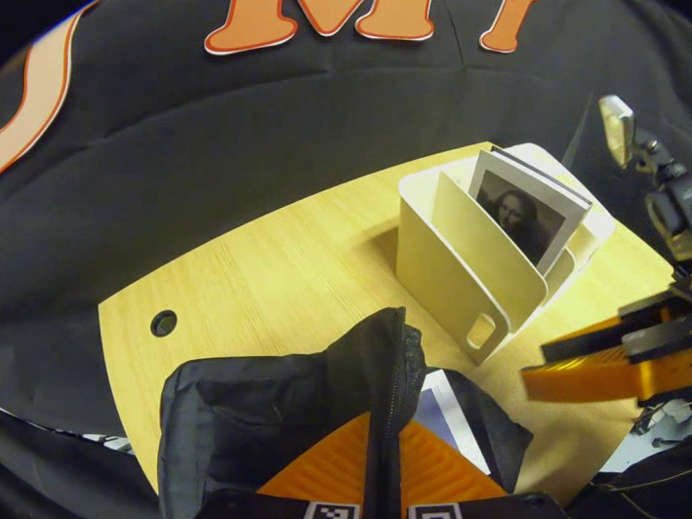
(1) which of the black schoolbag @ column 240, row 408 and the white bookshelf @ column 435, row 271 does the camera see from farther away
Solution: the white bookshelf
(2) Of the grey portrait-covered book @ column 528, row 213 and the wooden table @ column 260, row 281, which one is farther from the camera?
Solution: the wooden table
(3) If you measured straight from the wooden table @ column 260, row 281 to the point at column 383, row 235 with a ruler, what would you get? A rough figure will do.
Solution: 25 centimetres
